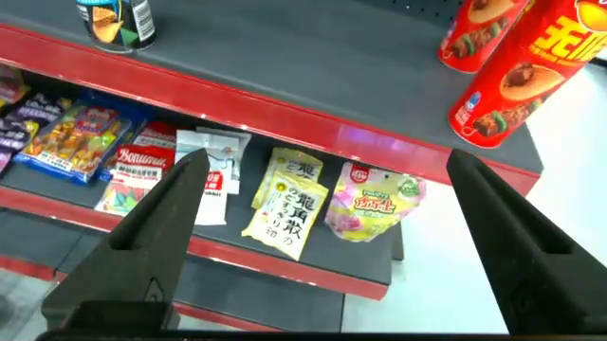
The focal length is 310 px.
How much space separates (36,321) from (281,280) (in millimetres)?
735

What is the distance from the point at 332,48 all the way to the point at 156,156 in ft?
1.580

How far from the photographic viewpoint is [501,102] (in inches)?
11.84

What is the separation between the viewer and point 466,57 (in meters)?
0.418

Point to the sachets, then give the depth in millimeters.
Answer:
(289, 209), 707 millimeters

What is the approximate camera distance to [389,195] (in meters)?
0.608

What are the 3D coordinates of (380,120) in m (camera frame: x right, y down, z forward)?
(0.080, -0.052, 0.330)

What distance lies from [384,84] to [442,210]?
1.281 metres

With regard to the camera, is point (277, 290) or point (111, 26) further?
point (277, 290)

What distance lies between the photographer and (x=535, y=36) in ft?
0.849

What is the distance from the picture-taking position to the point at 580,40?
9.54 inches

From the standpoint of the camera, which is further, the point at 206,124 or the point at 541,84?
the point at 206,124

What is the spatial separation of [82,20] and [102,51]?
69mm

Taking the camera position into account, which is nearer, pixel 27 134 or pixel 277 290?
pixel 27 134

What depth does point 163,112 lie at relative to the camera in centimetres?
80.3

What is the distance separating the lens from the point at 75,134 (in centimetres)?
70.5

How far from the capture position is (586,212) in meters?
1.747

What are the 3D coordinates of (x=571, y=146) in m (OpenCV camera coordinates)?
(1.711, -0.156, 2.023)
